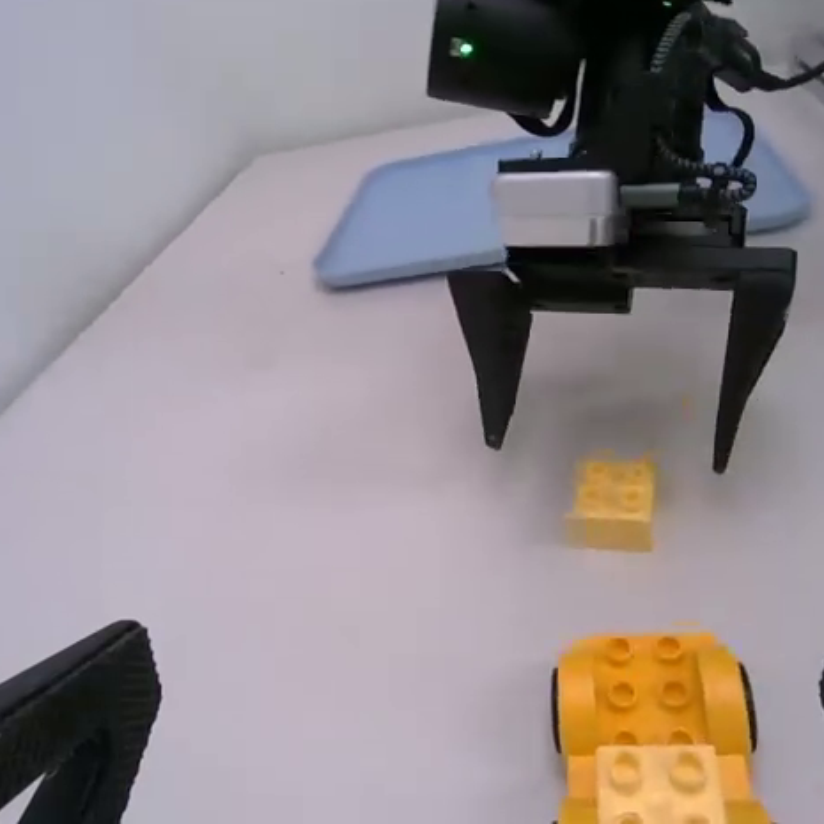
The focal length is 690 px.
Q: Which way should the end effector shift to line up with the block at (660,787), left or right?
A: right
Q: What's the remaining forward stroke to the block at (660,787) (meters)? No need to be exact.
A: 0.05
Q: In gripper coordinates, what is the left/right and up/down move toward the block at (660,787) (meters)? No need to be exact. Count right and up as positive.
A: [0.04, -0.10]
